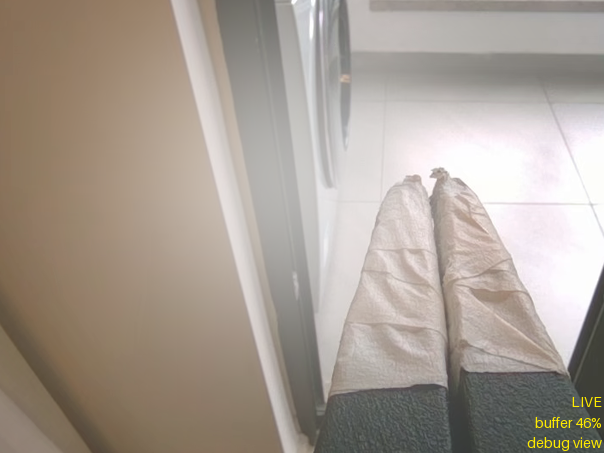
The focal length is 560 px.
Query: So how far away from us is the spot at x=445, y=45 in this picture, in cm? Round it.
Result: about 212 cm
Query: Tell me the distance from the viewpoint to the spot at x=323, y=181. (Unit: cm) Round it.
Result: about 112 cm
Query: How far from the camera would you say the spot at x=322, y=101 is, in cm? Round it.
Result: about 100 cm
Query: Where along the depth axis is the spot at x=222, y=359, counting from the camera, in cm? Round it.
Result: about 72 cm
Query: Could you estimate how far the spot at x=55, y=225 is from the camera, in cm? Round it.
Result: about 59 cm
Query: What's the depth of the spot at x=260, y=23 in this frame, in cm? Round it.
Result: about 52 cm
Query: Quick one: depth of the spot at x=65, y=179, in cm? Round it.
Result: about 55 cm
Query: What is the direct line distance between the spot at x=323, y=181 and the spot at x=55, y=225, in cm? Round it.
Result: about 61 cm
